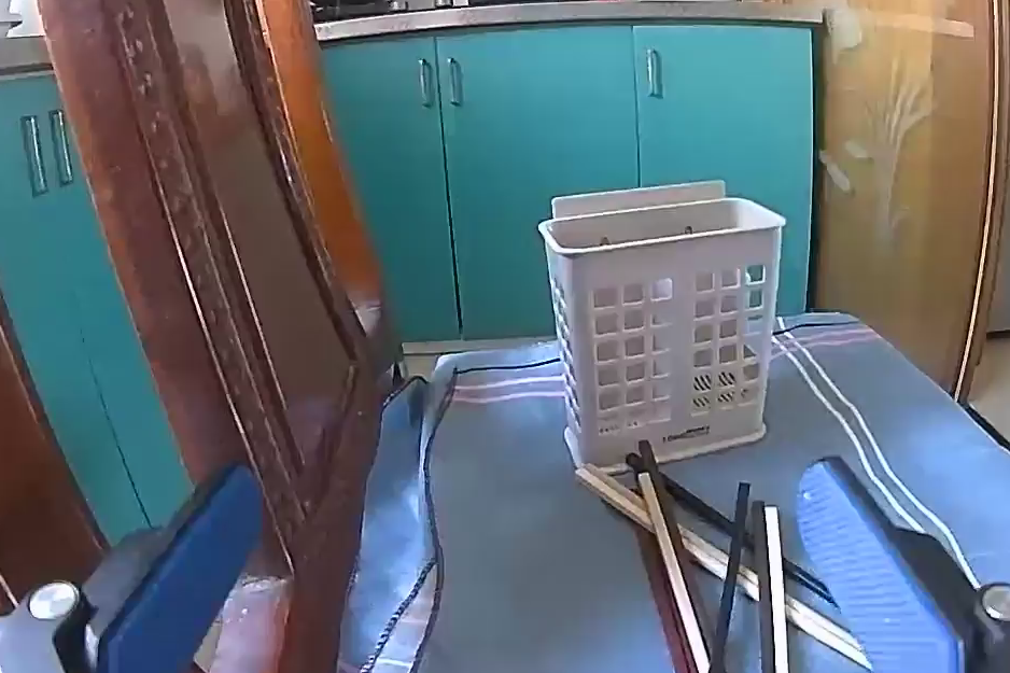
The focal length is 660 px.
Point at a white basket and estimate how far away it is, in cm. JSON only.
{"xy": [660, 277], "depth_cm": 37.5}
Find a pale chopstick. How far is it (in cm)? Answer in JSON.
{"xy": [623, 500], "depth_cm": 37.7}
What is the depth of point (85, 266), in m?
0.758
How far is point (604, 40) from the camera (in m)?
1.327
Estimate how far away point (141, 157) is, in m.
0.191
